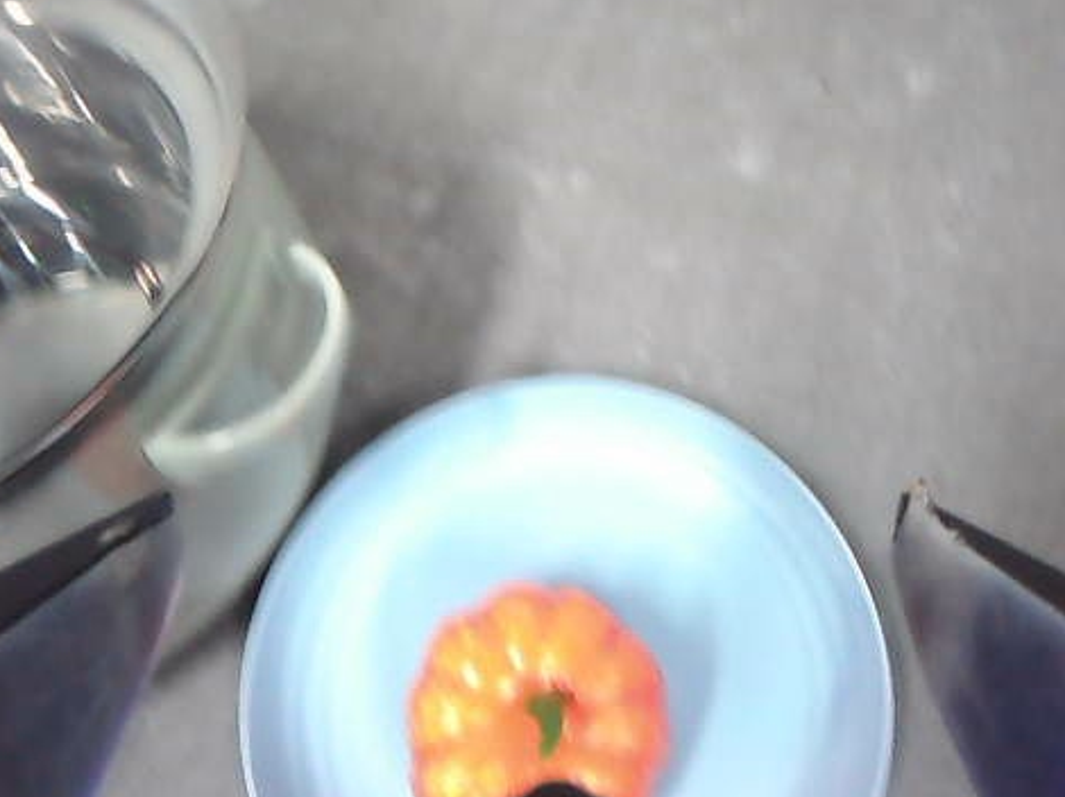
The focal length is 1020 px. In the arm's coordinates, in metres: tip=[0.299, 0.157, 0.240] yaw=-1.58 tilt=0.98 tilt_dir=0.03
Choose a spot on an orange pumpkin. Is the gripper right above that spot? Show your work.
Orange pumpkin: at (535, 689)
Going straight down, the gripper lands at: (569, 782)
Error right in the picture ≈ -0.008 m
Error up in the picture ≈ 0.023 m
Picture right, in the arm's axes = (cos(yaw), sin(yaw)) = (cos(-1.58), sin(-1.58)) = (-0.009, -1.000)
Picture up, in the arm's axes = (-sin(yaw), cos(yaw)) = (1.000, -0.009)
Move = error right × picture right + error up × picture up = -0.008 × (-0.009, -1.000) + 0.023 × (1.000, -0.009) = (0.023, 0.008) m
New position = tip + move = (0.299, 0.157) + (0.023, 0.008) = (0.322, 0.165) m
Distance to move = √(0.023² + 0.008²) = 0.024 m
Lined up (within 0.02 m)? 0.024 ≥ 0.02, so no
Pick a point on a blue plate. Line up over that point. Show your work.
Blue plate: at (622, 490)
Going straight down, the gripper lands at: (569, 782)
Error right in the picture ≈ 0.019 m
Error up in the picture ≈ 0.104 m
Picture right, in the arm's axes = (cos(yaw), sin(yaw)) = (cos(-1.58), sin(-1.58)) = (-0.009, -1.000)
Picture up, in the arm's axes = (-sin(yaw), cos(yaw)) = (1.000, -0.009)
Move = error right × picture right + error up × picture up = 0.019 × (-0.009, -1.000) + 0.104 × (1.000, -0.009) = (0.104, -0.020) m
New position = tip + move = (0.299, 0.157) + (0.104, -0.020) = (0.403, 0.137) m
Distance to move = √(0.104² + (-0.020)²) = 0.106 m
Lined up before moving (within 0.02 m)? 0.106 ≥ 0.02, so no
